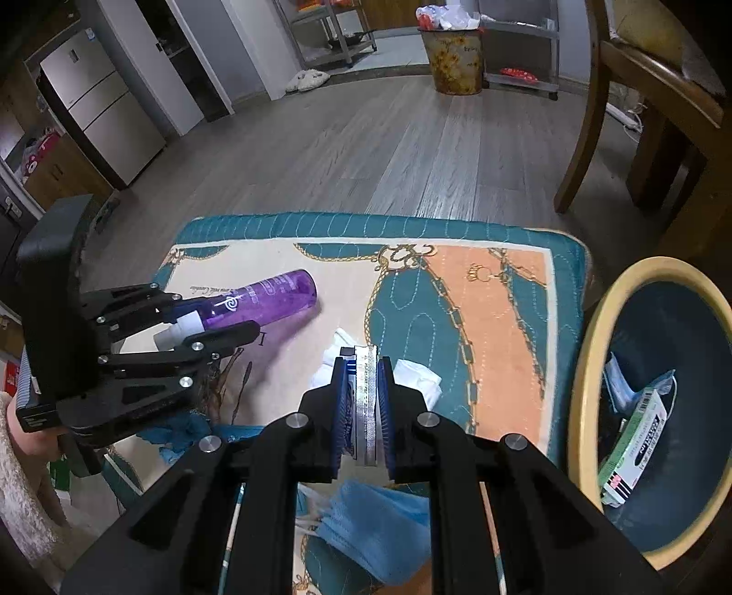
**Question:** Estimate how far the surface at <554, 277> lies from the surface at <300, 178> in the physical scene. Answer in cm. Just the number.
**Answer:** 74.5

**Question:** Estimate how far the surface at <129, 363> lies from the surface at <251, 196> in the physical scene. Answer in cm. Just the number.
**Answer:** 80.0

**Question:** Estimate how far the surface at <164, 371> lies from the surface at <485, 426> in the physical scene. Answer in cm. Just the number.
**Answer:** 19.5

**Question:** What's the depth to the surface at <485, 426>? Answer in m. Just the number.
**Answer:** 0.157

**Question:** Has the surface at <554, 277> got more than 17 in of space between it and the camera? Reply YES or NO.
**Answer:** NO.

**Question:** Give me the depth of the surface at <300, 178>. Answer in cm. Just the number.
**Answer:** 75.9

